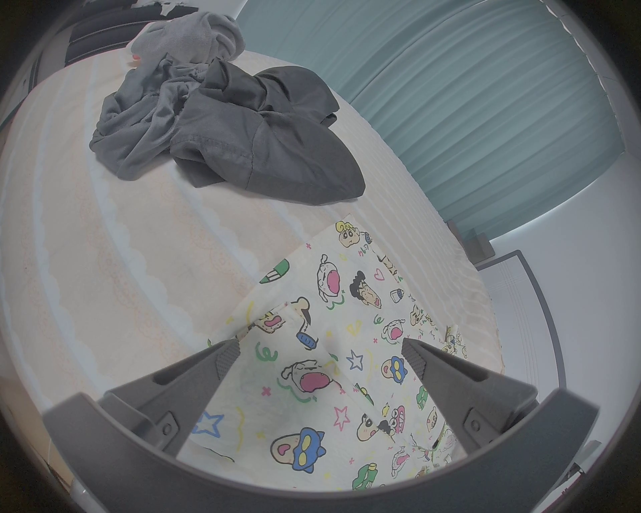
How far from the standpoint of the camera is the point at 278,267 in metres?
0.166

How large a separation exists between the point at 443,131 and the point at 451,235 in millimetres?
781

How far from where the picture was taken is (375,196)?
1.320ft

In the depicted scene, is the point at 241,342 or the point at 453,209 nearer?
the point at 241,342

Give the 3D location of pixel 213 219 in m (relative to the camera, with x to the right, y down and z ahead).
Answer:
(-0.103, -0.036, 0.149)

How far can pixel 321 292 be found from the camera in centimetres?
18.6

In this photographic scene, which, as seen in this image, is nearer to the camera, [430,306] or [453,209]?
[430,306]

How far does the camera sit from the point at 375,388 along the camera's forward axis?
176mm

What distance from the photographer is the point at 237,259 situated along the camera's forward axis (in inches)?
5.89

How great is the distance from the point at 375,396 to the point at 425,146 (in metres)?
1.524

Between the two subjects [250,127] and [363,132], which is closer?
[250,127]

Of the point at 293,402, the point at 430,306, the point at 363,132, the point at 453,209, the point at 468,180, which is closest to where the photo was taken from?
the point at 293,402

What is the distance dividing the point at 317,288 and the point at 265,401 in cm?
11.7

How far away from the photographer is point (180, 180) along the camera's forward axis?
0.455 feet

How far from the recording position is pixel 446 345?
1.027 feet

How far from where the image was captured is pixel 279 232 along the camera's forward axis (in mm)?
189

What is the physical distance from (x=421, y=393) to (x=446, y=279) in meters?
0.446

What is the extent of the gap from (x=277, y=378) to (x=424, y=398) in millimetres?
298

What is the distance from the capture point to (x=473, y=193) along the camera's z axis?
1.078m

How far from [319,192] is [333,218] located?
0.149ft

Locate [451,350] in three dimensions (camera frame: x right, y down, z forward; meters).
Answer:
(0.308, 0.219, 0.312)

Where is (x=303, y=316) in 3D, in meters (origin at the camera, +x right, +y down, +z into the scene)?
(-0.015, 0.057, 0.159)

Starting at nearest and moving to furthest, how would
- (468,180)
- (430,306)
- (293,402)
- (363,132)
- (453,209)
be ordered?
1. (293,402)
2. (430,306)
3. (363,132)
4. (468,180)
5. (453,209)
